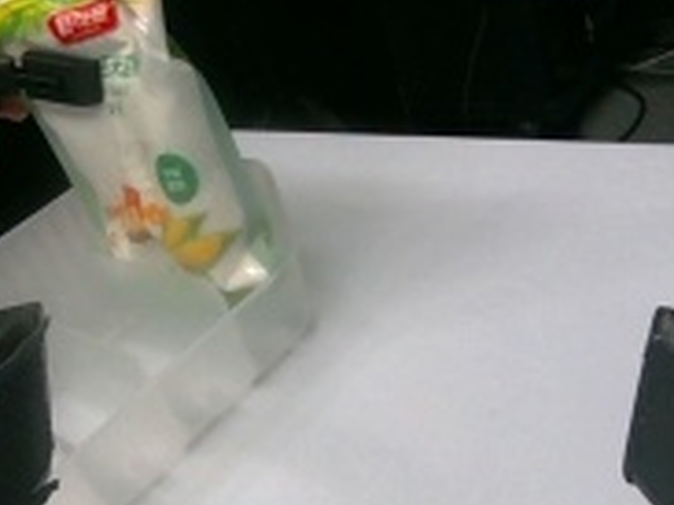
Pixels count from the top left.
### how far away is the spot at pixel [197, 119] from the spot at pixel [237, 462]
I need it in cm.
Around 16.0 cm.

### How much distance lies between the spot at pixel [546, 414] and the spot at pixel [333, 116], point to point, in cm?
Around 157.4 cm.

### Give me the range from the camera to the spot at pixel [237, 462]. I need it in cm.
Around 36.4 cm.

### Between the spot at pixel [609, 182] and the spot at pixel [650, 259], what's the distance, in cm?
Around 8.0 cm.

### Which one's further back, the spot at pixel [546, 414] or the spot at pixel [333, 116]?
The spot at pixel [333, 116].

